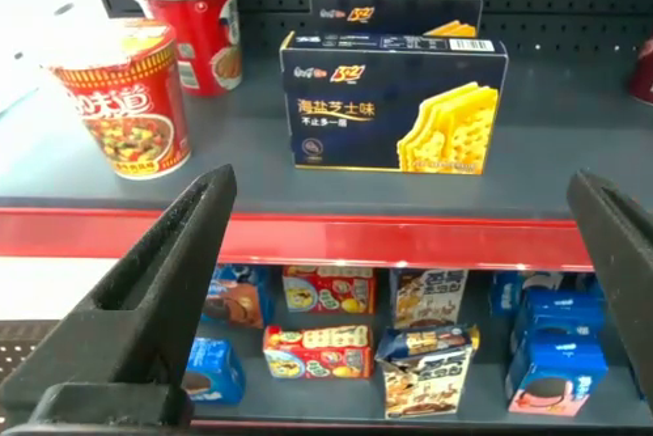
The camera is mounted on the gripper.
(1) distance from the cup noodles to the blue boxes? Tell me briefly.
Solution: approx 18.9 cm
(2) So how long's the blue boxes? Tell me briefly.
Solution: Somewhere around 15.3 cm.
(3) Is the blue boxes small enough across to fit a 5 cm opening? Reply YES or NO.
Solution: NO
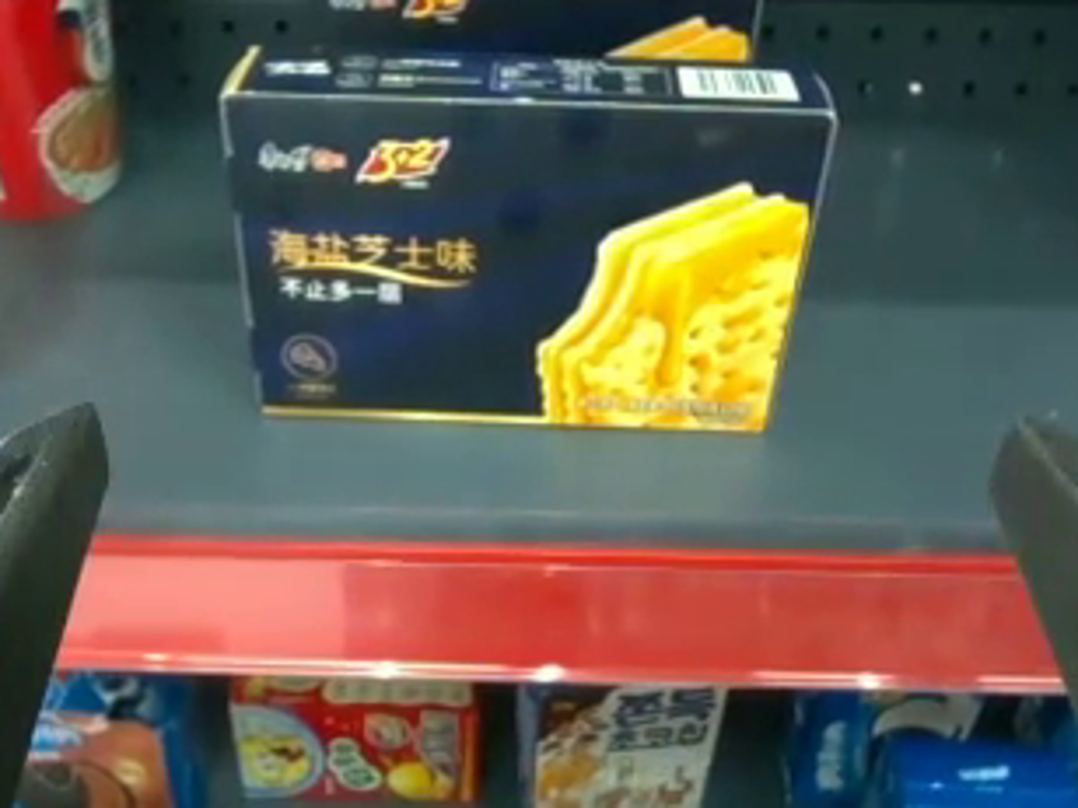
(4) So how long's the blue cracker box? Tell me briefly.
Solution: Somewhere around 15.3 cm.
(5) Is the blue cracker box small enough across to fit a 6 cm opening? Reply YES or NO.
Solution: NO
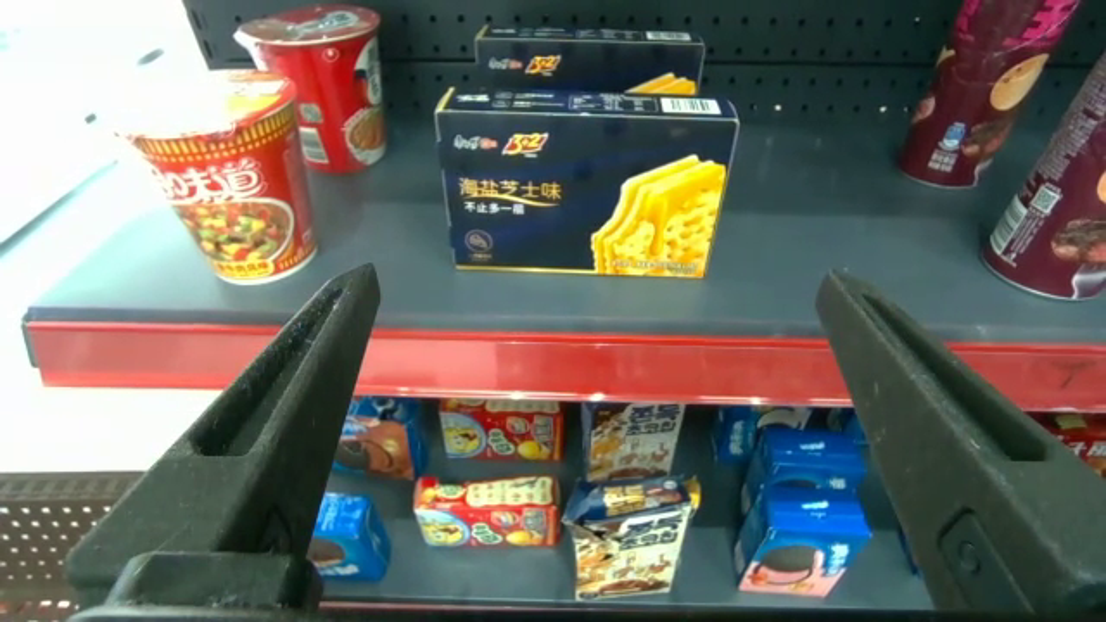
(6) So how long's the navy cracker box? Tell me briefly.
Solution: Somewhere around 15.2 cm.
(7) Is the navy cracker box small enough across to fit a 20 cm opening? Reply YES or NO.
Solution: YES
